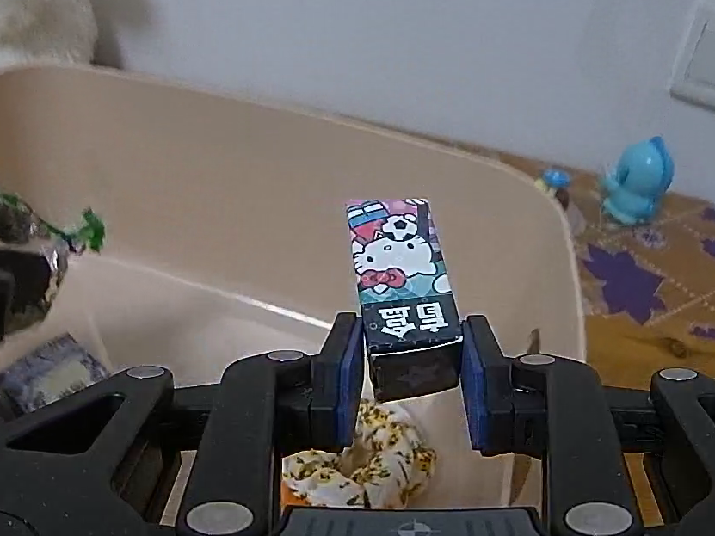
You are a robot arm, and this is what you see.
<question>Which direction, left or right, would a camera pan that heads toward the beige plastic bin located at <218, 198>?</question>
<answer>left</answer>
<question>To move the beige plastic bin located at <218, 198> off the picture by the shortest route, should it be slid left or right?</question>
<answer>left</answer>
